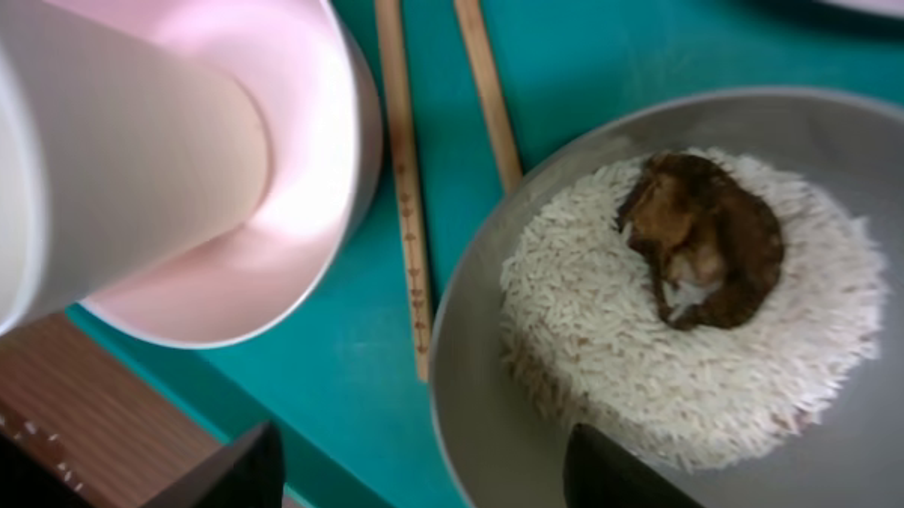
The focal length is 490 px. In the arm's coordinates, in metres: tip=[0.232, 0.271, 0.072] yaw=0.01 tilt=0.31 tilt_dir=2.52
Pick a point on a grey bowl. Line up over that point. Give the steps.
Grey bowl: pixel (823, 492)
Going straight down, the gripper lands at: (470, 338)
Offset right in the picture ≈ 0.103 m
Offset up in the picture ≈ -0.038 m
Picture right, in the arm's axes = (cos(yaw), sin(yaw)) = (cos(0.01), sin(0.01)) = (1.000, 0.010)
Picture up, in the arm's axes = (-sin(yaw), cos(yaw)) = (-0.010, 1.000)
Move = offset right * picture right + offset up * picture up = 0.103 * (1.000, 0.010) + (-0.038) * (-0.010, 1.000) = (0.103, -0.037) m
Target = tip + move = (0.232, 0.271) + (0.103, -0.037) = (0.335, 0.234) m
Length of the move = sqrt(0.103^2 + (-0.037)^2) = 0.109 m
Lined up before the move (within 0.02 m)? 0.109 >= 0.02, so no
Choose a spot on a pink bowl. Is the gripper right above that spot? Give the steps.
Pink bowl: pixel (217, 294)
Going straight down, the gripper lands at: (470, 338)
Offset right in the picture ≈ -0.081 m
Offset up in the picture ≈ 0.011 m
Picture right, in the arm's axes = (cos(yaw), sin(yaw)) = (cos(0.01), sin(0.01)) = (1.000, 0.010)
Picture up, in the arm's axes = (-sin(yaw), cos(yaw)) = (-0.010, 1.000)
Move = offset right * picture right + offset up * picture up = -0.081 * (1.000, 0.010) + 0.011 * (-0.010, 1.000) = (-0.081, 0.010) m
Target = tip + move = (0.232, 0.271) + (-0.081, 0.010) = (0.151, 0.281) m
Length of the move = sqrt((-0.081)^2 + 0.010^2) = 0.082 m
Lined up (within 0.02 m)? 0.082 >= 0.02, so no
